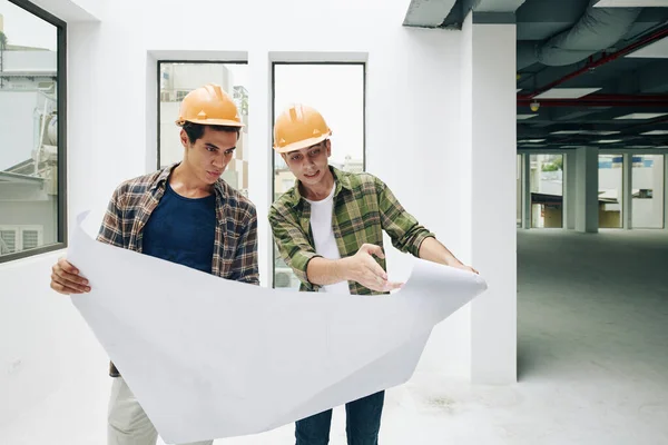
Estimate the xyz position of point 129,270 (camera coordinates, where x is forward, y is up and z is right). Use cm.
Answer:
(92, -9, -38)

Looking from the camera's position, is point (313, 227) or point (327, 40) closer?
point (313, 227)

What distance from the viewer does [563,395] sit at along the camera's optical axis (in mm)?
3090

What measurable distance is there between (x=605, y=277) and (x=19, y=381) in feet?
23.6

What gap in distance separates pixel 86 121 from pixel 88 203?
21.8 inches

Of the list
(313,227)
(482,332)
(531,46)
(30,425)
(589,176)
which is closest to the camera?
(313,227)

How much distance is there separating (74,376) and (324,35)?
2.80 metres

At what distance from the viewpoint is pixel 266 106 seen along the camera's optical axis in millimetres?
3402

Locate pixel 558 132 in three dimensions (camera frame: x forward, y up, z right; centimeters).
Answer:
(974, 177, 442)

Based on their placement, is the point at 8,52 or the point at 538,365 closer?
the point at 8,52

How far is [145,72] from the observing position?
11.0 feet

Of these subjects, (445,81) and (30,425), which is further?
(445,81)

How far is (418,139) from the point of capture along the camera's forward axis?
136 inches

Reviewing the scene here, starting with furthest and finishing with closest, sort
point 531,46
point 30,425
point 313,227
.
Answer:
point 531,46 → point 30,425 → point 313,227

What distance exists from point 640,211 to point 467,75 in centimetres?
1460

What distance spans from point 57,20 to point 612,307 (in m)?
5.79

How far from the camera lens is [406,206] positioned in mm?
3471

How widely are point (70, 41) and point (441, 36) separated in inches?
99.4

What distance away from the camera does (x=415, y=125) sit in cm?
345

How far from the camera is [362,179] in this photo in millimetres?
1457

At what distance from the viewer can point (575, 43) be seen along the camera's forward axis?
3.43m

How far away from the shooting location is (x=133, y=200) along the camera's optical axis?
1.31 m

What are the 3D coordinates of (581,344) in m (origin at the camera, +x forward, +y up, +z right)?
(4.12, -1.02, 2.06)
